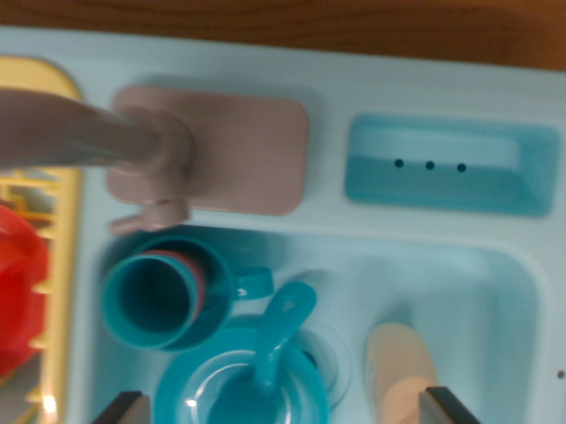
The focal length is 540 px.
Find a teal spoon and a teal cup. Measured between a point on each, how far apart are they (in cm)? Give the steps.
Teal spoon: pixel (248, 401), depth: about 28.6 cm
Teal cup: pixel (150, 295), depth: about 27.6 cm
Difference in the image plane: about 7.6 cm
Depth difference = 28.6 - 27.6 = 1.0 cm
Straight-line distance = sqrt(difference in the image plane^2 + depth difference^2) = sqrt(7.6^2 + 1.0^2) = 7.7 cm
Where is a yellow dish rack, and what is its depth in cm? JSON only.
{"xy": [20, 72], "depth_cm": 23.6}
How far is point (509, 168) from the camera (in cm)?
27.7
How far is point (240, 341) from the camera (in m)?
0.298
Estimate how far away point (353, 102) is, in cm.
23.4
